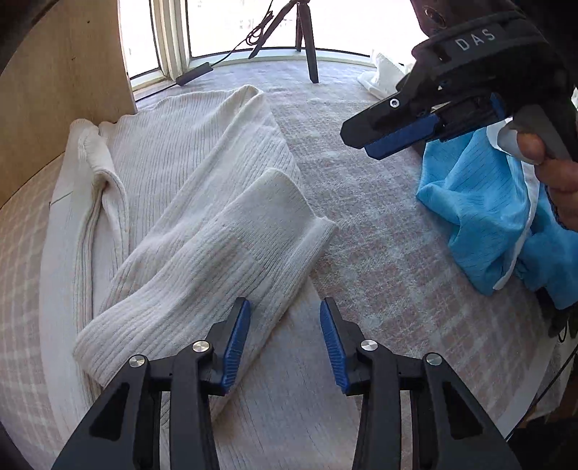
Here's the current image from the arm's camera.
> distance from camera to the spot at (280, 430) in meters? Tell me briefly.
I'd estimate 0.096 meters.
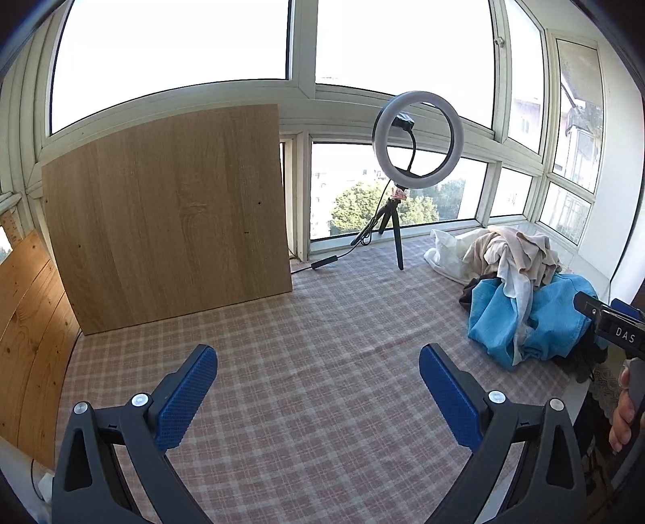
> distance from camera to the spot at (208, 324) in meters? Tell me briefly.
I'd estimate 0.463 meters.
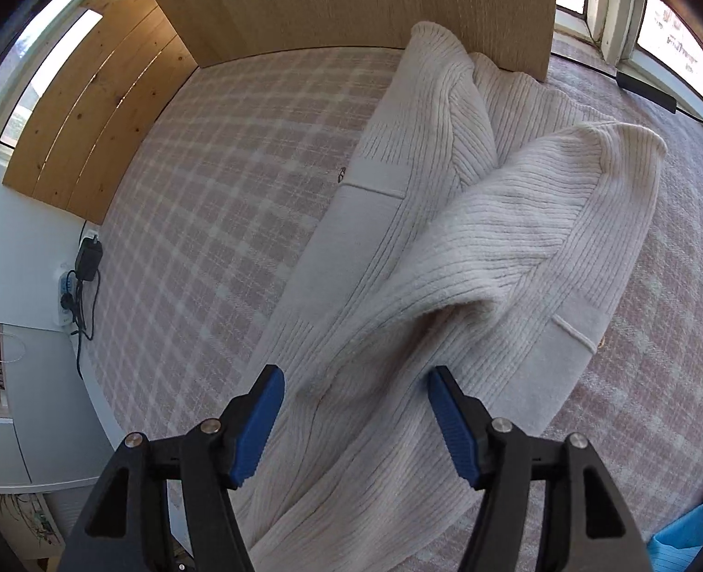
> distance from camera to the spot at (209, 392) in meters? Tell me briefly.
I'd estimate 0.189 meters.
